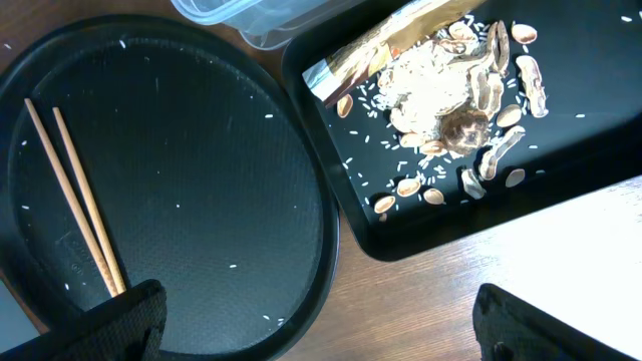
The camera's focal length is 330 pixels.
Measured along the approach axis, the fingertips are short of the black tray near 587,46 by 18.8cm.
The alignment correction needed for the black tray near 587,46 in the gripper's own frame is 19.8cm right and 6.2cm up.
